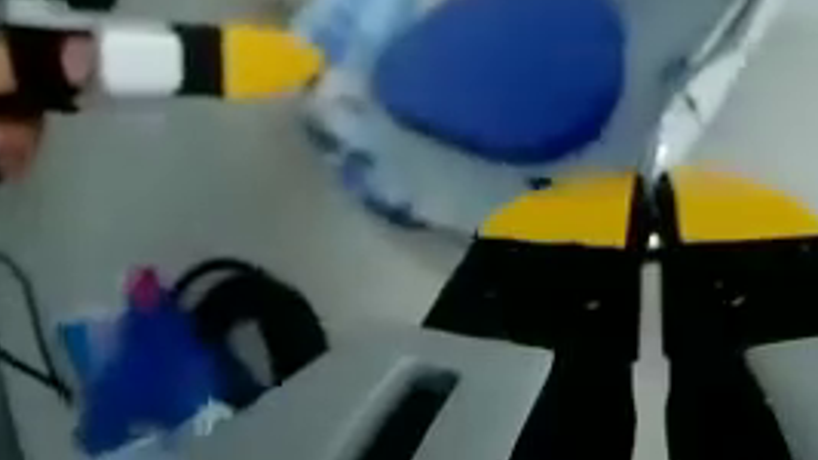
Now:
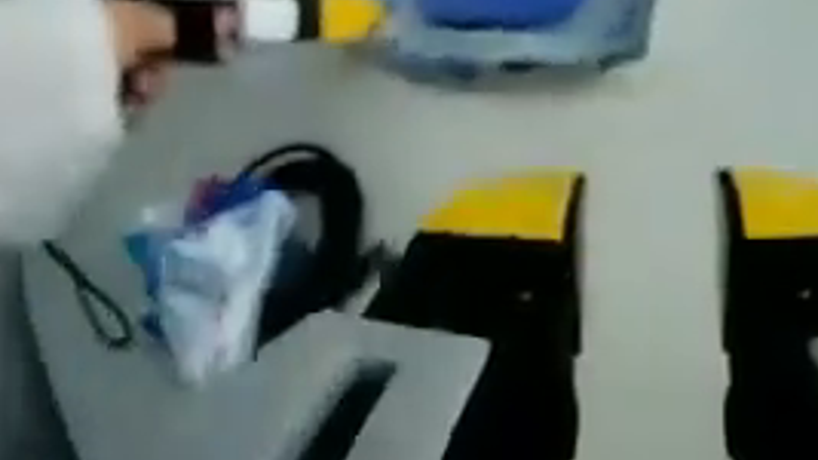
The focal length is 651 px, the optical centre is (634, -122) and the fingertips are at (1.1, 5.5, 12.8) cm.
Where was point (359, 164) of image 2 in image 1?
[305, 286]
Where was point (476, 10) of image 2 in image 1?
[456, 120]
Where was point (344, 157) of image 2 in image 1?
[286, 279]
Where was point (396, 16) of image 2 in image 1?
[340, 78]
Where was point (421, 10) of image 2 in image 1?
[377, 91]
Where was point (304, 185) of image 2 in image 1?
[242, 312]
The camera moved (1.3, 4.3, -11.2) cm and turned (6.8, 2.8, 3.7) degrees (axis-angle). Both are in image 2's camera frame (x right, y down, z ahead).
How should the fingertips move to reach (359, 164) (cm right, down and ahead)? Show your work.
Same point in image 1: (305, 286)
Lens distortion: too large to triangulate
Depth ≈ 26.0 cm
Right of the camera ≈ -12.7 cm
Down from the camera ≈ 13.2 cm
Offset = (right, down, depth) − fingertips = (-12.7, 13.2, 26.0) − (1.1, 5.5, 12.8) = (-13.8, 7.7, 13.2) cm
Would closing now pinch that exact spot? no
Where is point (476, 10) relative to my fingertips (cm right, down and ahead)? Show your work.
Same point in image 1: (456, 120)
Lens distortion: large, but it has little effect on this depth
Corrected for the turn = (456, 120) rotated by (-6.8, -2.8, -3.7) degrees = (430, 230)
Parallax in y = 230 − 10 = 220 px
Pixels from centre = 230 − (-122) = 352 px
Depth = (focal length × move down − pixels from centre × move ahead) / parallax = (651 × 4.3 − 352 × (-11.2)) / 220 = (2799.3 − (-3942.4)) / 220 = 6741.7 / 220 = 30.6 cm
Right of the camera ≈ -7.7 cm
Down from the camera ≈ 6.5 cm
Offset = (right, down, depth) − fingertips = (-7.7, 6.5, 30.6) − (1.1, 5.5, 12.8) = (-8.8, 1.0, 17.8) cm
Would closing now pinch that exact spot? no
